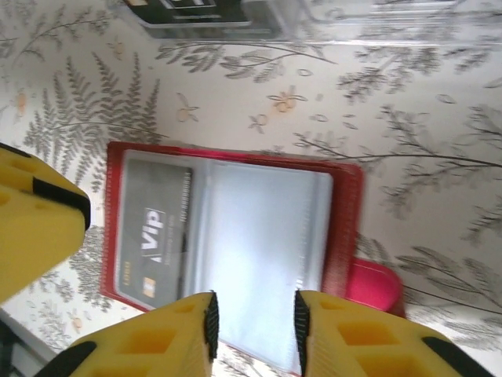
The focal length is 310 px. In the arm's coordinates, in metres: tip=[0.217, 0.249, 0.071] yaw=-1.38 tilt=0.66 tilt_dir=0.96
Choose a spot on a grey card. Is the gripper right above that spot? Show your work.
Grey card: at (151, 239)
Going straight down, the gripper lands at: (309, 268)
Gap right in the picture ≈ -0.096 m
Gap up in the picture ≈ 0.008 m
Picture right, in the arm's axes = (cos(yaw), sin(yaw)) = (cos(-1.38), sin(-1.38)) = (0.190, -0.982)
Picture up, in the arm's axes = (-sin(yaw), cos(yaw)) = (0.982, 0.190)
Move = gap right × picture right + gap up × picture up = -0.096 × (0.190, -0.982) + 0.008 × (0.982, 0.190) = (-0.010, 0.096) m
New position = tip + move = (0.217, 0.249) + (-0.010, 0.096) = (0.207, 0.345) m
Distance to move = √((-0.010)² + 0.096²) = 0.097 m
Lined up (within 0.02 m)? 0.097 ≥ 0.02, so no
